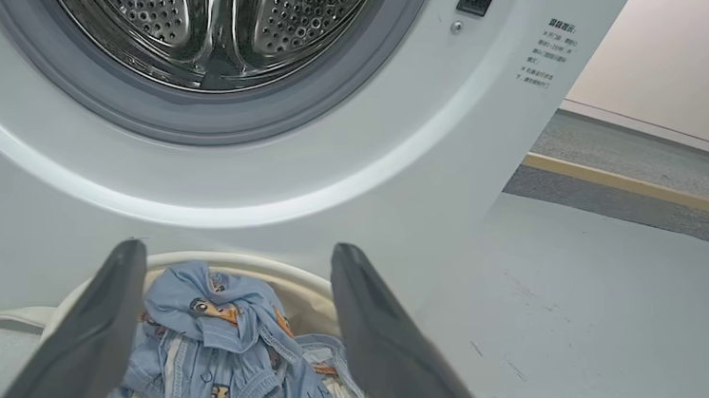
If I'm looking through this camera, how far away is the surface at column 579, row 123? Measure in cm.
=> 156.8 cm.
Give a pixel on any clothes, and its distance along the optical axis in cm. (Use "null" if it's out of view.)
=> column 237, row 378, 35.2 cm
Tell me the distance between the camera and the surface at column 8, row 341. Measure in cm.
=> 47.4 cm.
